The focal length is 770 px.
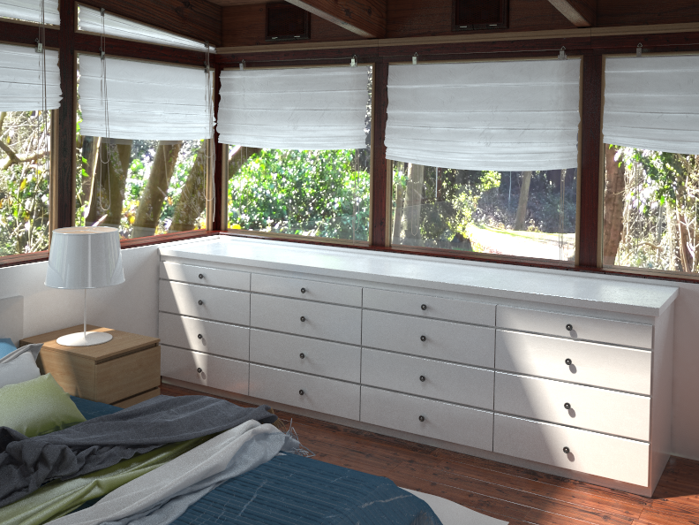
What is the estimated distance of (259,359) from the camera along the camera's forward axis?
187 inches

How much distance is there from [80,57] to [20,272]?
50.8 inches

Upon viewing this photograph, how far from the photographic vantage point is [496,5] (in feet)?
14.6

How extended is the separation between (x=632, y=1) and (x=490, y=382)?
2.20 meters

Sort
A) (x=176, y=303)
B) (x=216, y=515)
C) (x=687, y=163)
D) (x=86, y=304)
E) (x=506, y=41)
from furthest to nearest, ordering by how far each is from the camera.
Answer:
(x=176, y=303), (x=86, y=304), (x=506, y=41), (x=687, y=163), (x=216, y=515)

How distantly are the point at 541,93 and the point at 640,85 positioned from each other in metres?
0.54

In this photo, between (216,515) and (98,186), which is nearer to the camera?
(216,515)

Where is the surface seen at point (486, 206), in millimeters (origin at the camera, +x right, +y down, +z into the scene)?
(827, -337, 4613)

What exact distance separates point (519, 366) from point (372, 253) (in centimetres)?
138

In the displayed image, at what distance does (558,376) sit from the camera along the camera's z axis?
3784mm

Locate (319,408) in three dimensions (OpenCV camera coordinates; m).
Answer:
(-0.17, 0.82, 4.56)

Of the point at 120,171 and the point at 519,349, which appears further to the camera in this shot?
the point at 120,171

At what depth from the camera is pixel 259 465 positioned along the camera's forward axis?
10.7 ft

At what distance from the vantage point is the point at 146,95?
4.98 metres

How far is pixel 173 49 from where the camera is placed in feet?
16.9

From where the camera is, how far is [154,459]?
3155 millimetres

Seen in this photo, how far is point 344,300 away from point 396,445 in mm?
808

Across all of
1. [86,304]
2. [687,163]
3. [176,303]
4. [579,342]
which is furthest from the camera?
[176,303]

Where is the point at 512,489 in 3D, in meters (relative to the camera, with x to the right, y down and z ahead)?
(0.76, 1.04, 3.75)

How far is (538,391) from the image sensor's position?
385 centimetres

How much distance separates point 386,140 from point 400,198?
0.39 metres

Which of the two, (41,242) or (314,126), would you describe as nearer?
(41,242)

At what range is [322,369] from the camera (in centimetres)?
451
